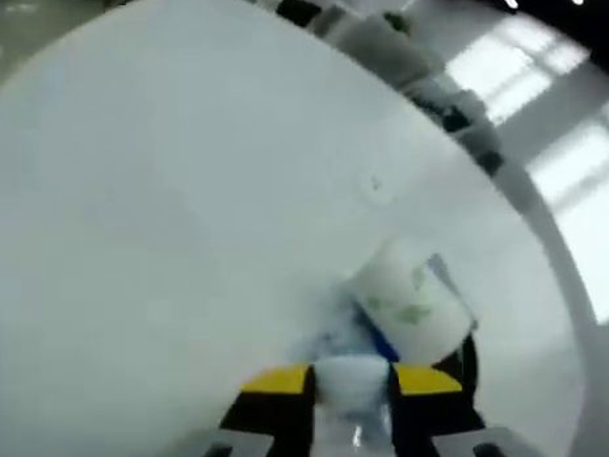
The roll located at (421,317) is roughly 5.5cm across.
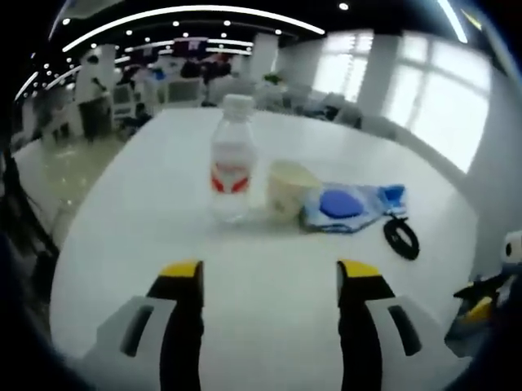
The paper cup located at (290,179) is roughly 6.2cm across.
